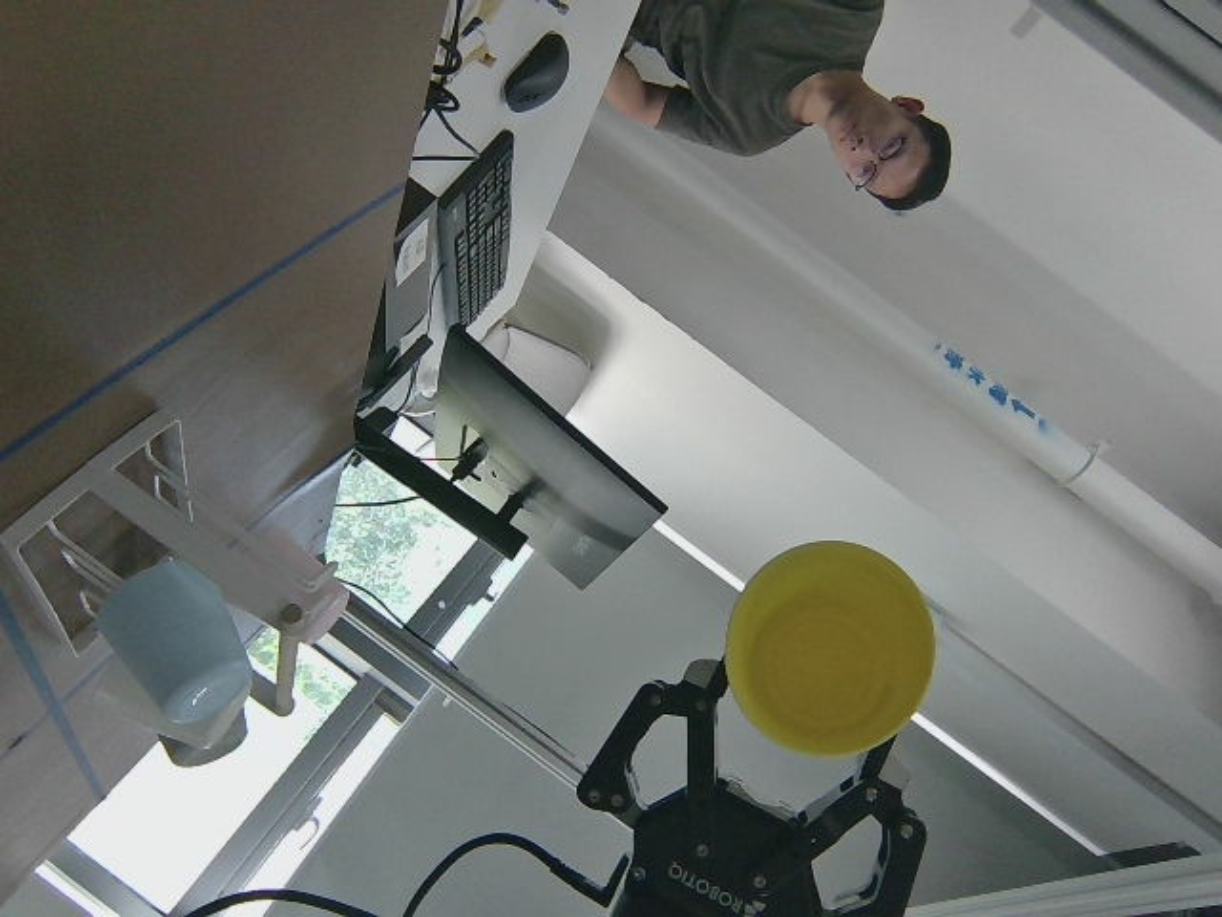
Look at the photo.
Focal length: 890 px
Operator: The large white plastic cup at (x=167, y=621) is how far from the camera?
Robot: ~55.7 cm
